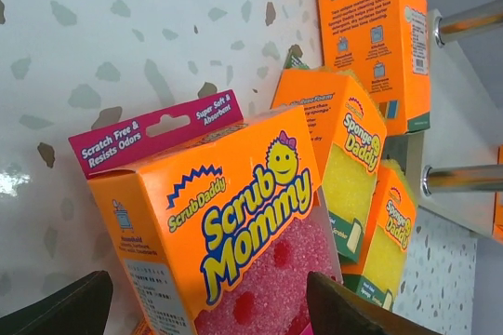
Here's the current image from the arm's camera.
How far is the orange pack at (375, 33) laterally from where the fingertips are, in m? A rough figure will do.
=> right by 0.13
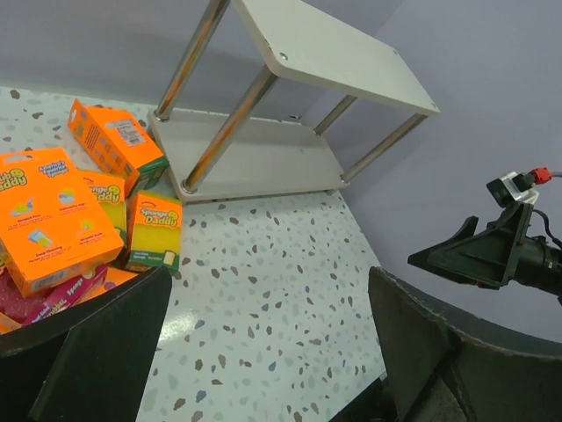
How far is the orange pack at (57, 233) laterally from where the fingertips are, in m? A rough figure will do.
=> left by 0.24
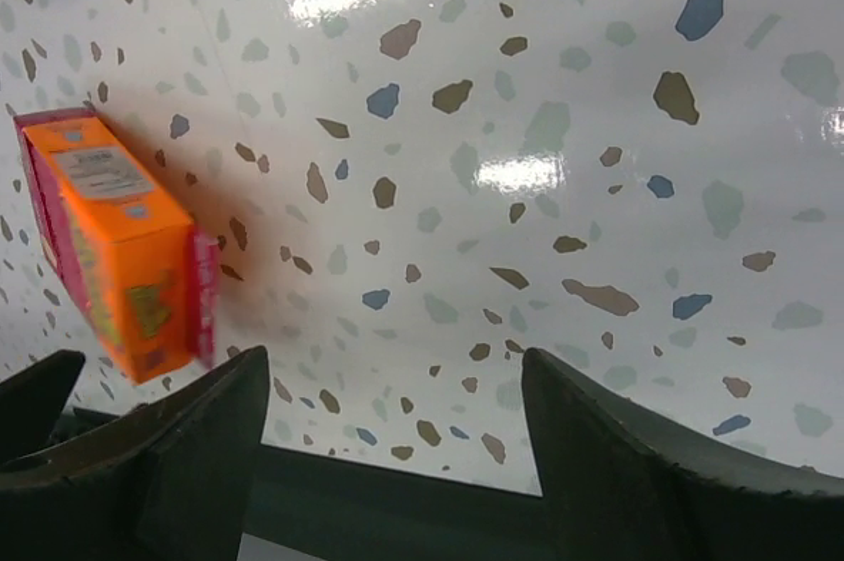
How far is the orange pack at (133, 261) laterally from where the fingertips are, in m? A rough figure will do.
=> left by 0.13
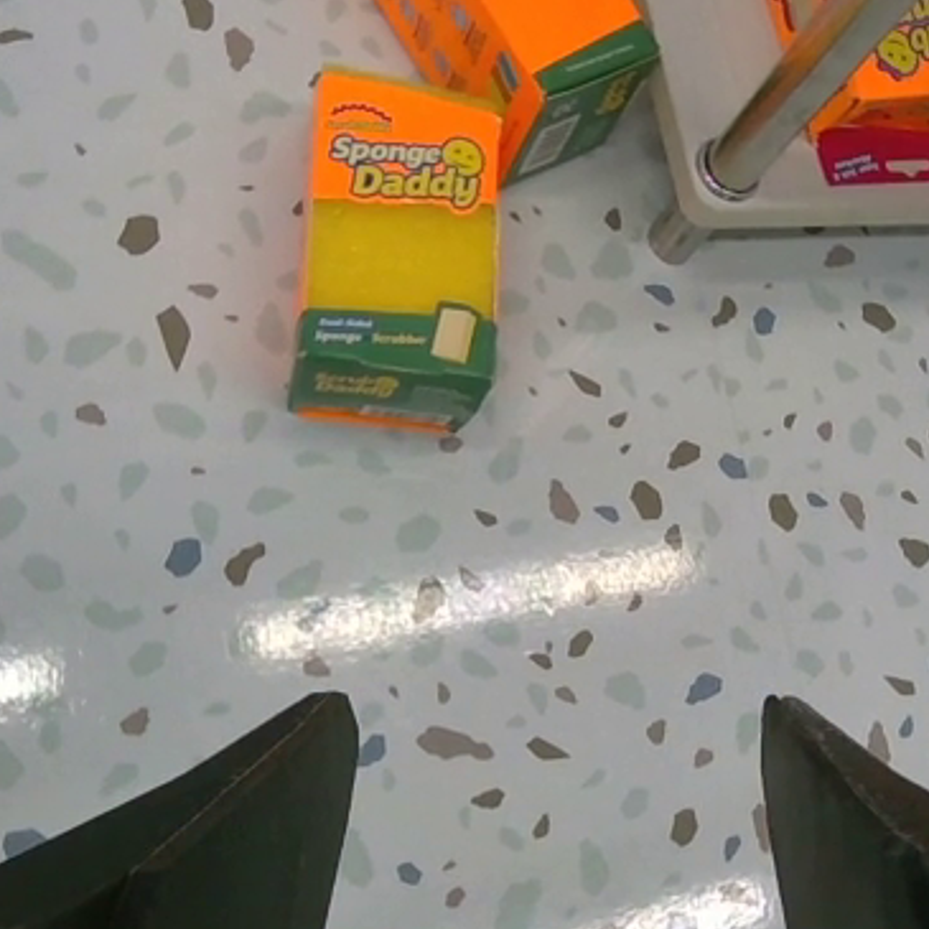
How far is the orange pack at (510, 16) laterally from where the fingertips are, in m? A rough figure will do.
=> left by 0.03
